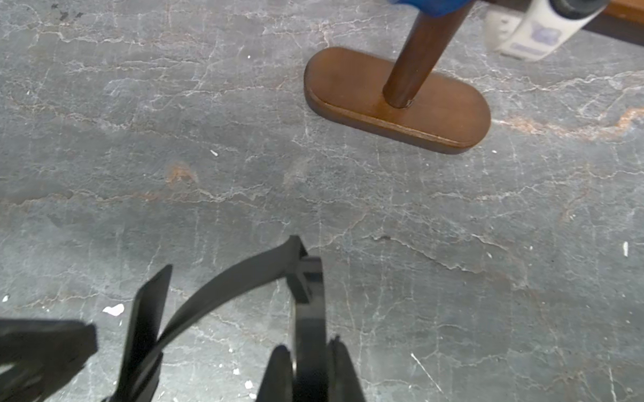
* **pixel (407, 277) range from camera:** 23.1 centimeters.
* **lens-to-pixel (5, 314) distance:** 21.0 centimeters.
* **pixel (191, 254) distance from lens:** 22.4 centimeters.
* **pixel (425, 284) depth estimate:** 23.1 centimeters.
* **depth to pixel (80, 242):** 22.0 centimeters.
* **pixel (628, 318) camera distance:** 23.7 centimeters.
